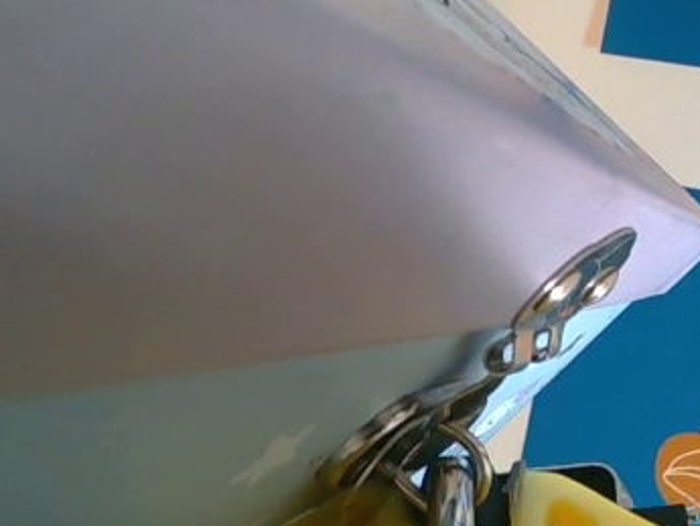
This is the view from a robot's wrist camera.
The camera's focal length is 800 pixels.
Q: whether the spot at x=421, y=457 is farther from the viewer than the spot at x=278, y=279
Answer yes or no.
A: yes
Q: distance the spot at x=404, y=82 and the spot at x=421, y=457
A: Approximately 4.7 cm.
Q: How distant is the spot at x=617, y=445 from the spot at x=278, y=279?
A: About 61.1 cm, straight-line.
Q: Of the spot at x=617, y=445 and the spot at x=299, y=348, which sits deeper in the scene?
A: The spot at x=617, y=445, I'd say.
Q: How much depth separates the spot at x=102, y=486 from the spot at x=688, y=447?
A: That's about 53.7 cm.
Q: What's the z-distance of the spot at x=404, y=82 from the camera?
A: Somewhere near 6.1 cm.
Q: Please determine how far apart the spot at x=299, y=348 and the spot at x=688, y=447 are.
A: That's roughly 61.2 cm.
